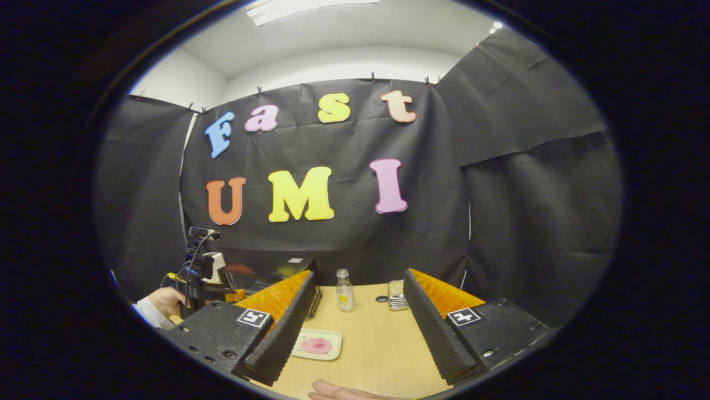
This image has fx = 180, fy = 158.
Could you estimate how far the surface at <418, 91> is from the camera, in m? Somewhere near 0.917 m.
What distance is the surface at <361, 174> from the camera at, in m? 0.875 m from the camera.
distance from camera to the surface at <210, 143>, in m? About 0.816 m from the camera.
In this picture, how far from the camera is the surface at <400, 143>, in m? Maybe 0.879 m.
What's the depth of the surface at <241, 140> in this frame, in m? I'd estimate 0.861 m.
